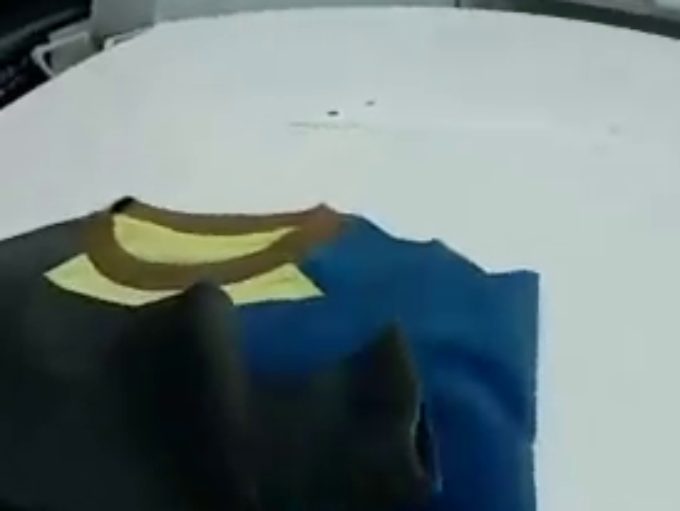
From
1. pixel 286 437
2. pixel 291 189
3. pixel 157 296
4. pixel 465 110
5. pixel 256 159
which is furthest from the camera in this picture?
pixel 465 110

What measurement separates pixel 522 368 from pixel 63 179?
13.59 inches

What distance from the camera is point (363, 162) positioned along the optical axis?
13.17 inches

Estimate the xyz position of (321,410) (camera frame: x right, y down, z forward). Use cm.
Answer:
(-0.5, 4.8, 15.9)

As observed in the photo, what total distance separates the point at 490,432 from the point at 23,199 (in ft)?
1.153

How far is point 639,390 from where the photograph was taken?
0.561ft

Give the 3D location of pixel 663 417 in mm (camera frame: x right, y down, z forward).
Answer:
(120, 56, 159)

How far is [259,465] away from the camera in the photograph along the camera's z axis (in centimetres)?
13.8

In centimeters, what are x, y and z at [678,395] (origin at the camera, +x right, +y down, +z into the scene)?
(13.2, 5.1, 16.7)

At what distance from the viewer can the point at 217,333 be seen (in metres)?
0.183

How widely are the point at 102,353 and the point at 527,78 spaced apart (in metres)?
0.467

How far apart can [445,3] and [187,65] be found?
210.0 cm

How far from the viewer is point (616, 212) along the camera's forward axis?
275mm

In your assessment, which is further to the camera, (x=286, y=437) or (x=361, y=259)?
(x=361, y=259)

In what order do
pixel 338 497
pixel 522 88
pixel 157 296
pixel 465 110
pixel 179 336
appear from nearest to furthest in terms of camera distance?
pixel 338 497, pixel 179 336, pixel 157 296, pixel 465 110, pixel 522 88

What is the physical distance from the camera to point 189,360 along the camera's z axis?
0.178m

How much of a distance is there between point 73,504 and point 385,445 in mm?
102

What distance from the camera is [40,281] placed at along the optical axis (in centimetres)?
24.2

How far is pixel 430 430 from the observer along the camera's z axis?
15.3 cm

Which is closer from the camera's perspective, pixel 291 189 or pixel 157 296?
pixel 157 296

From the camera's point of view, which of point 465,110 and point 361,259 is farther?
point 465,110

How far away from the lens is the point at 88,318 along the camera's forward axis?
0.216 m
